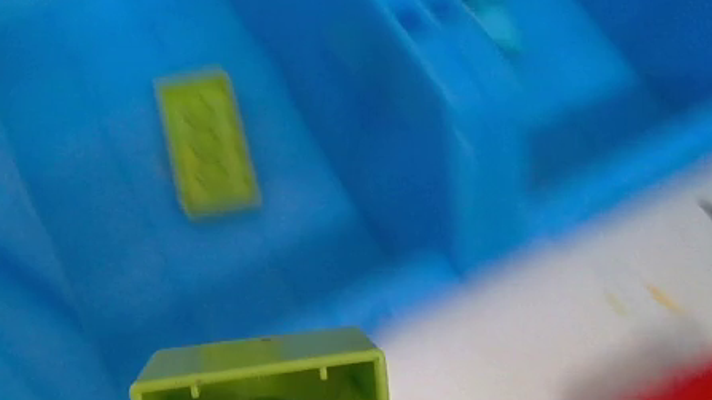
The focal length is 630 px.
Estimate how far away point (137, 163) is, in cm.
27.9
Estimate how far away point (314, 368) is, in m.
0.088
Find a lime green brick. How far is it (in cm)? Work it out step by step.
Position in the image: (215, 180)
Edge pixels: (192, 75), (222, 212)
Size in the image = √((222 - 192)² + (212 - 75)²) = 140 px
Actual size ≈ 6.3 cm
Depth = focal length × actual size / size in the image = 630 × 6.3 / 140 = 28.4 cm
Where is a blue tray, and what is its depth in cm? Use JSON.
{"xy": [13, 2], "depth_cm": 29.5}
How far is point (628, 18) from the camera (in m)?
0.283
